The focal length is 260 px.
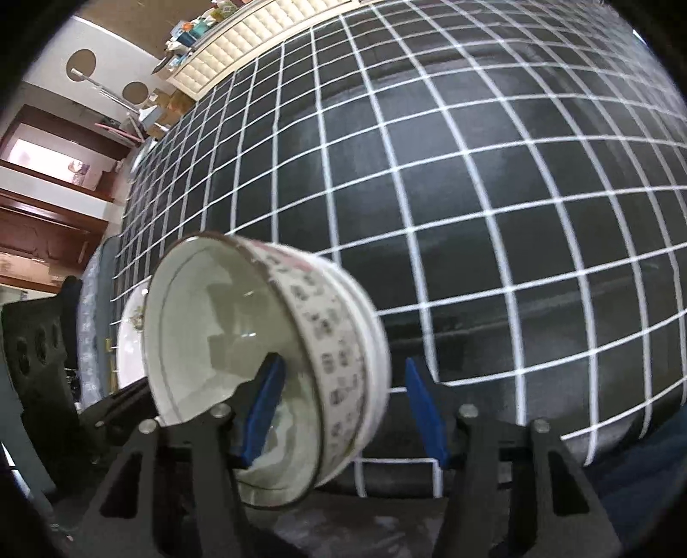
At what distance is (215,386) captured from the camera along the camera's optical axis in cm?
12.6

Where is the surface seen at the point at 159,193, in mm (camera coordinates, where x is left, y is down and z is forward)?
(300, -159, 326)

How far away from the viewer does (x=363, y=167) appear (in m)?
0.17

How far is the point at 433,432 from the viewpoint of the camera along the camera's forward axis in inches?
2.88

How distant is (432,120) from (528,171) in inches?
3.08

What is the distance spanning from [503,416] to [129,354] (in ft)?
1.21

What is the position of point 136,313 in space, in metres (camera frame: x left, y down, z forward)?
(0.237, 0.025, 0.230)

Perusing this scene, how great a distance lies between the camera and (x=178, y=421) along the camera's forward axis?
0.10 m

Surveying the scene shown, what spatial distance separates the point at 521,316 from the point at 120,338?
389 millimetres

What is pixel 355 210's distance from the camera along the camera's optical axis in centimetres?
17.0

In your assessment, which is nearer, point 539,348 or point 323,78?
point 539,348

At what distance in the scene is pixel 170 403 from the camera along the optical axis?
0.349 feet

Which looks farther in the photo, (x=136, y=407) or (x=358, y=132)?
(x=358, y=132)

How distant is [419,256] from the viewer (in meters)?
0.15

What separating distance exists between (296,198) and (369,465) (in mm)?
199

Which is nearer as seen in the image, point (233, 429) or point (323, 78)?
point (233, 429)

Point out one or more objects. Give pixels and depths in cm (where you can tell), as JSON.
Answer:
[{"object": "padded cream headboard", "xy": [241, 47]}, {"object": "table", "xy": [493, 206], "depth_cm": 13.2}]

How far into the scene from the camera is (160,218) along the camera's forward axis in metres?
0.30
